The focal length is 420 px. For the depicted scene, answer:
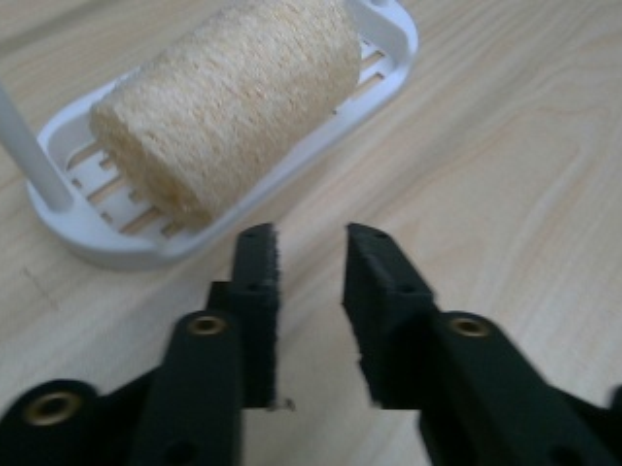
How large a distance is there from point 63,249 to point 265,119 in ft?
0.26

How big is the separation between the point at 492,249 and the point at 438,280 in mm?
26

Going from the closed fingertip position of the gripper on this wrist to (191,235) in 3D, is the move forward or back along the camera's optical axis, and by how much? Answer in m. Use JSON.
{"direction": "forward", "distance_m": 0.023}

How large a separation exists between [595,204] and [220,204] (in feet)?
0.49

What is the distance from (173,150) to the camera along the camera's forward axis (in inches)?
4.15

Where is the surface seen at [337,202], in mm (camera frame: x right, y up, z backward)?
(9, 11, -157)

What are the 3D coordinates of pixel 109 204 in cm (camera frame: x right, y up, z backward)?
(-6.9, 1.0, -14.0)

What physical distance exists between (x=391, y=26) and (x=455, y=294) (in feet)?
0.38

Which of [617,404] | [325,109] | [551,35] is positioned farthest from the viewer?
[551,35]

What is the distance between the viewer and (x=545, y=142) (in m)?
0.19

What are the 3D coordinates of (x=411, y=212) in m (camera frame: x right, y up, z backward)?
(0.037, 0.008, -0.161)

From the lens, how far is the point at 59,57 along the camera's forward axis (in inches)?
6.62

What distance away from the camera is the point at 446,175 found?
0.17 m

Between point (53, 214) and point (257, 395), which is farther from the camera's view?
point (53, 214)

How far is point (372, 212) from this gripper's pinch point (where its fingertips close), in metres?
0.05

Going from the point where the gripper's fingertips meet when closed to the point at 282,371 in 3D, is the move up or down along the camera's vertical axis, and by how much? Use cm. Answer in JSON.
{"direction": "down", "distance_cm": 3.4}

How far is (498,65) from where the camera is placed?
20.6 cm

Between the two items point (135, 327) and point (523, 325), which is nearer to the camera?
point (135, 327)

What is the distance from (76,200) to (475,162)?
14.9 cm

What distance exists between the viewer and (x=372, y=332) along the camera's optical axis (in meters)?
0.09

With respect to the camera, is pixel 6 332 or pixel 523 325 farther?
pixel 523 325

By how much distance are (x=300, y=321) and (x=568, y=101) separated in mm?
164

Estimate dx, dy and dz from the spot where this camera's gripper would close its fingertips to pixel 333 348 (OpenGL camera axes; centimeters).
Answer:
(0.7, -2.9, -1.9)

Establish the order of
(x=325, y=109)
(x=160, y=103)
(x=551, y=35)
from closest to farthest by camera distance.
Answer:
(x=160, y=103) → (x=325, y=109) → (x=551, y=35)

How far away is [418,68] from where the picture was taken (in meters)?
0.20

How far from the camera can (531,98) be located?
0.20 metres

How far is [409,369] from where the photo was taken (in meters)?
0.08
